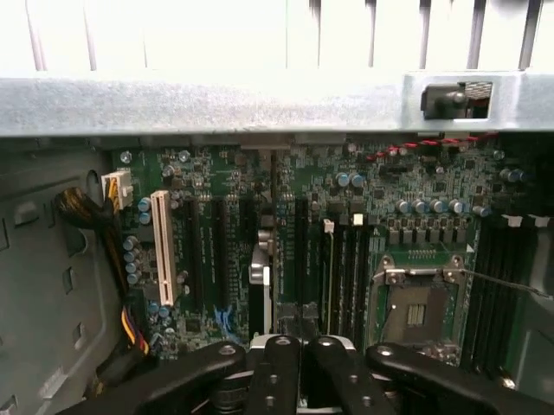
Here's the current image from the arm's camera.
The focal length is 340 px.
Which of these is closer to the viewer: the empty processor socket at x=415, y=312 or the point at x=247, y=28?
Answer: point at x=247, y=28
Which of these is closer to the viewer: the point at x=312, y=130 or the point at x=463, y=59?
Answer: point at x=312, y=130
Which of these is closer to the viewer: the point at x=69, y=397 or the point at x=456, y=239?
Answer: point at x=69, y=397
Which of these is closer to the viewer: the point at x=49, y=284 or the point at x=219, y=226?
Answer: point at x=49, y=284
